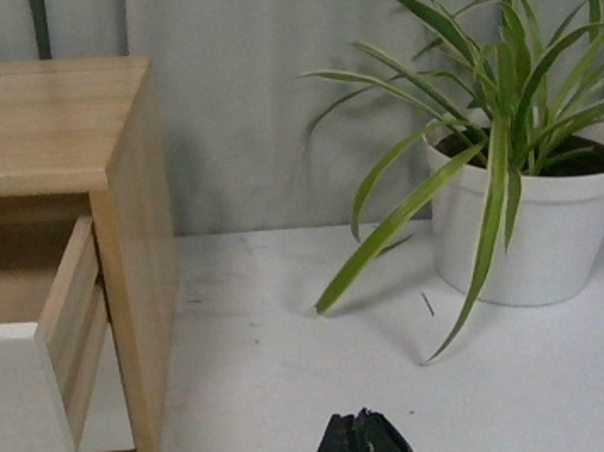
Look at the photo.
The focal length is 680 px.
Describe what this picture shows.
A wooden cabinet with an open drawer stands on a white surface to the left of a green leafy plant in a white pot, with a grey backdrop behind them and dark gripper tips at the bottom.

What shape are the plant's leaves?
Long, narrow and pointed

If you measured from the camera, how much farther would the surface at x=334, y=152 be than the surface at x=587, y=199, in inches?
5.3

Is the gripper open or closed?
The gripper looks closed, with its dark tips together at the bottom of the view.

depth of the potted plant @ x=526, y=186
(in inches)
20.8

